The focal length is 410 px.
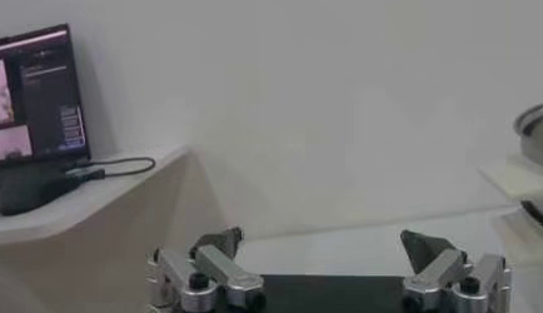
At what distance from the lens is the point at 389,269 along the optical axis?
1.929 feet

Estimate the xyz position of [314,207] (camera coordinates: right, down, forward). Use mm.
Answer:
(81, 93, 761)

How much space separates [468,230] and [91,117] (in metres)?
0.724

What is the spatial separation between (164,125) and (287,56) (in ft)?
0.894

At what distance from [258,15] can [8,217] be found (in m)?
0.473

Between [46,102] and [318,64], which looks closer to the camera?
[318,64]

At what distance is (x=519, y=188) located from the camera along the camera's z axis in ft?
1.003

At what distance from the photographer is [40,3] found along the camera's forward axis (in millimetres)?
815

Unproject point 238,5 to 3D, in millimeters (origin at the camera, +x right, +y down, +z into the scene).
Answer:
(-57, -265, 718)

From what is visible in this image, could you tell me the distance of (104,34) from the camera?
79.5 cm

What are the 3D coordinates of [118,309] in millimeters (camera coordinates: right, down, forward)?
(-325, 326, 925)

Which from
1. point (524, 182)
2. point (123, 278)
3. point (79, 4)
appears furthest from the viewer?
point (123, 278)

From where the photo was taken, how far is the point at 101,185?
604mm

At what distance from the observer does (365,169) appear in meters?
0.722

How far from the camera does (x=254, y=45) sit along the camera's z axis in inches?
28.59

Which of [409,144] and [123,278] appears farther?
[123,278]

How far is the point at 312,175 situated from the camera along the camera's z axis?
75.0 centimetres

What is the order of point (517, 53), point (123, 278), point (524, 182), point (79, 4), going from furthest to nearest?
point (123, 278), point (79, 4), point (517, 53), point (524, 182)

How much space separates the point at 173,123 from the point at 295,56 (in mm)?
267

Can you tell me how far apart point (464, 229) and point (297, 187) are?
29.4 cm

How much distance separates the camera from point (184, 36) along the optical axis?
755 mm

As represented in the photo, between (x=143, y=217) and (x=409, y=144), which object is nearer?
(x=409, y=144)

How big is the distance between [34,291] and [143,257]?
0.293 m
